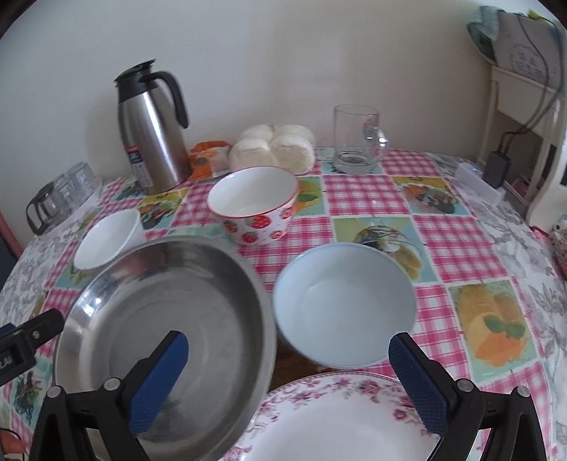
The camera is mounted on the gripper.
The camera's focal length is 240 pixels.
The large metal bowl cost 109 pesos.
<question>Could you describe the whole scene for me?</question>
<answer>A table with a pink-and-white checked cloth printed with fruit pictures holds several bowls, a floral plate, a metal jug and some glass mugs. Black gripper fingers with blue pads reach in from the lower edge. A plain pale wall stands behind the table, with part of a white piece of furniture on the right.</answer>
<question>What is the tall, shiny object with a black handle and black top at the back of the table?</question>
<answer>It is a stainless steel thermal jug.</answer>
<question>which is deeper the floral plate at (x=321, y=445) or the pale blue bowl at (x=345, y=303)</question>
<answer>the pale blue bowl</answer>
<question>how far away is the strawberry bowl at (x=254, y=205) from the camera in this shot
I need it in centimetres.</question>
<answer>approximately 34.8 cm</answer>
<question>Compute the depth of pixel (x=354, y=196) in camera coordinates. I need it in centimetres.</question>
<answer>approximately 36.3 cm</answer>
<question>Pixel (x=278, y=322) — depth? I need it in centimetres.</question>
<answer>approximately 16.2 cm</answer>
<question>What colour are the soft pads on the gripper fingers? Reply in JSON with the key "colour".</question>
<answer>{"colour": "blue"}</answer>
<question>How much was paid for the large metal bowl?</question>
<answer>109 pesos</answer>
